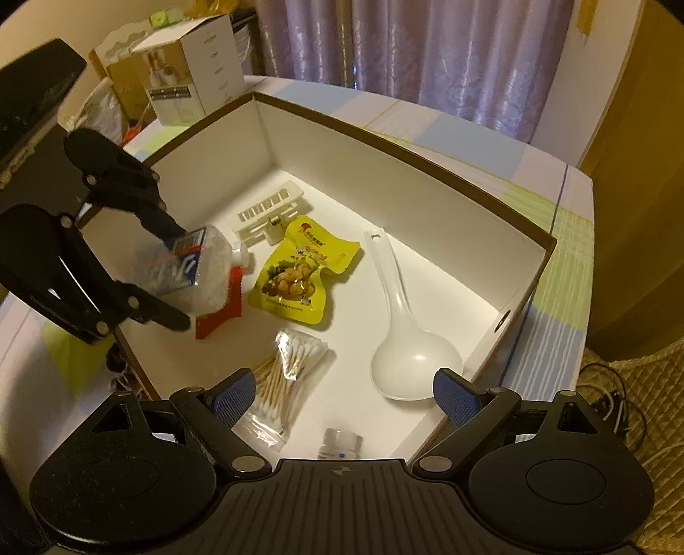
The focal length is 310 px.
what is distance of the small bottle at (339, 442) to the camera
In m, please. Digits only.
0.239
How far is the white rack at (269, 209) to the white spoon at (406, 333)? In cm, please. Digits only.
18.7
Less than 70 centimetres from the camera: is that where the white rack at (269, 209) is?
yes
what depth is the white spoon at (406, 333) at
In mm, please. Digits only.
267
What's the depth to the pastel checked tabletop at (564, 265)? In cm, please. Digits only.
30.2
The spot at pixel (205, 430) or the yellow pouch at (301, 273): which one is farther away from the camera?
yellow pouch at (301, 273)
